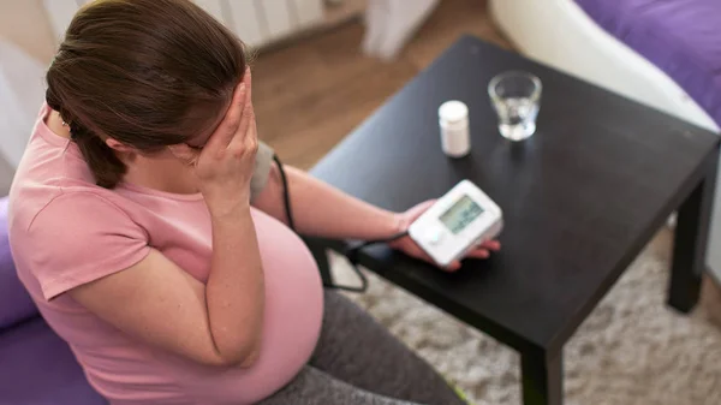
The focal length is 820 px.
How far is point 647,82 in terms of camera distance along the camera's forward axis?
160 centimetres

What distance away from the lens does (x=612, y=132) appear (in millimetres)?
1399

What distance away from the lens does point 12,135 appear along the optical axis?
1665 millimetres

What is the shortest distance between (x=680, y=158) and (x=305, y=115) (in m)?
1.13

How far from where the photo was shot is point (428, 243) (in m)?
1.23

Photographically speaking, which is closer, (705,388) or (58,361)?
(58,361)

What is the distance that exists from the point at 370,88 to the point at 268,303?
1297 millimetres

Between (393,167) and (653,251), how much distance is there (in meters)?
0.67

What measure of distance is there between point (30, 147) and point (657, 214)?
901 millimetres

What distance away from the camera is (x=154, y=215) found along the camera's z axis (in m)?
0.94

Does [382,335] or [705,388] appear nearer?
[382,335]

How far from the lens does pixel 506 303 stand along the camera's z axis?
118 centimetres

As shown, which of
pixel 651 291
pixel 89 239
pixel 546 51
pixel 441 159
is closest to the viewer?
pixel 89 239

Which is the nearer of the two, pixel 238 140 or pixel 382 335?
pixel 238 140

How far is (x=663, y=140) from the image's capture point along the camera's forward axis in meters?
1.37

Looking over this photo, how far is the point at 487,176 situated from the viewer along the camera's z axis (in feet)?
4.49

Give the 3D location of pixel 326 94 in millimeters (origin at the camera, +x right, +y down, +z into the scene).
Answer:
(-95, -301, 2279)

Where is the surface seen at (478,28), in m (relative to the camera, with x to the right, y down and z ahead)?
(0.34, -0.51, 2.38)

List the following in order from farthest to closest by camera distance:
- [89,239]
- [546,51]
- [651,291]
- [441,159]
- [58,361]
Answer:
[546,51] → [651,291] → [441,159] → [58,361] → [89,239]

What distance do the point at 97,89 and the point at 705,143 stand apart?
993mm

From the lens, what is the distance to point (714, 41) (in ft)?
4.85

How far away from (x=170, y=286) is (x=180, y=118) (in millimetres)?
200

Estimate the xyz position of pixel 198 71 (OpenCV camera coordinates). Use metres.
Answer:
(-0.16, -0.13, 0.80)
